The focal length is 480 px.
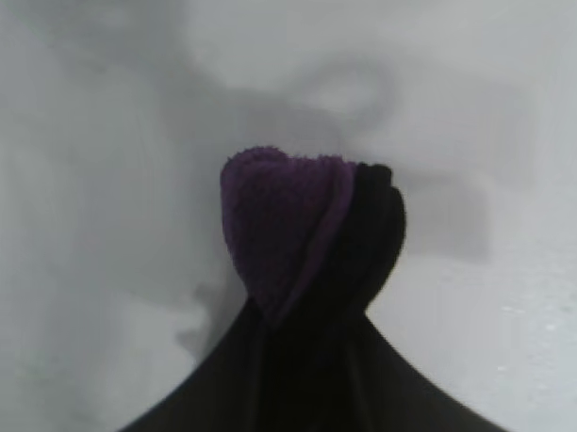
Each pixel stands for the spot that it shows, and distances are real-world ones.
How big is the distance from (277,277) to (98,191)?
0.08 m

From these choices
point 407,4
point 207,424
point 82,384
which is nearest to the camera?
point 207,424

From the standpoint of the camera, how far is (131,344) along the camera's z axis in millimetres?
163

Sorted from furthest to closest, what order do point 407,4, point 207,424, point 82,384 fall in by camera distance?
point 82,384 → point 407,4 → point 207,424

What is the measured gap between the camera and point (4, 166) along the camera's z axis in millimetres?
156

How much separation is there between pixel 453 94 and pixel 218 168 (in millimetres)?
75

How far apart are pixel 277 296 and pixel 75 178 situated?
0.09 m

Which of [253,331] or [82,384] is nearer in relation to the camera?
[253,331]

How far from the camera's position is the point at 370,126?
0.484 feet

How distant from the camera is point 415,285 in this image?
6.05 inches

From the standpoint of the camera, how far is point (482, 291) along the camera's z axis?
0.499 ft

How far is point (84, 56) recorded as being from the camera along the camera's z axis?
0.489ft

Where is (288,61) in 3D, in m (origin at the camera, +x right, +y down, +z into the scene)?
(0.000, -0.047, 0.146)

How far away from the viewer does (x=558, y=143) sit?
5.71 inches

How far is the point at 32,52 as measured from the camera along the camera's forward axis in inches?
5.89

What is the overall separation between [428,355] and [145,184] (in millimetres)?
105

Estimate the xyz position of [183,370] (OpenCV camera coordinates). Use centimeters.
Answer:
(-3.5, 5.1, 16.3)

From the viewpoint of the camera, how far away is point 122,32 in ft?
0.48

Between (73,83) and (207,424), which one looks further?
(73,83)

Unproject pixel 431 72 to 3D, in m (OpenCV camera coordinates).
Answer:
(0.043, -0.043, 0.144)

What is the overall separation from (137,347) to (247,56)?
0.10 meters

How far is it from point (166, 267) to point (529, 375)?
0.394ft
